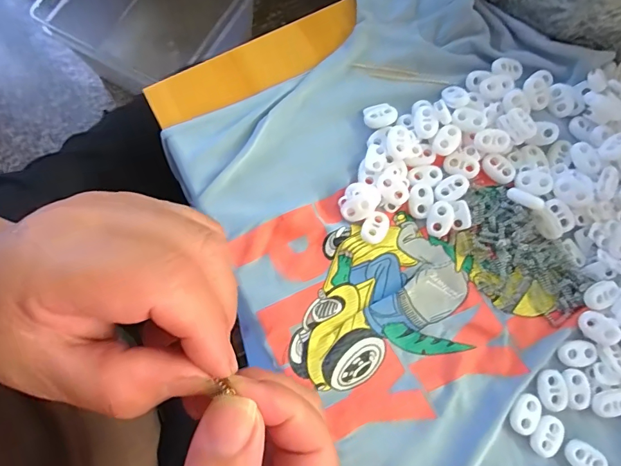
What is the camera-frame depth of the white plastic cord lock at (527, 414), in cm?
23.6
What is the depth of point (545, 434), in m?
0.232
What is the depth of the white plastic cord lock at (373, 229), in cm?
25.9
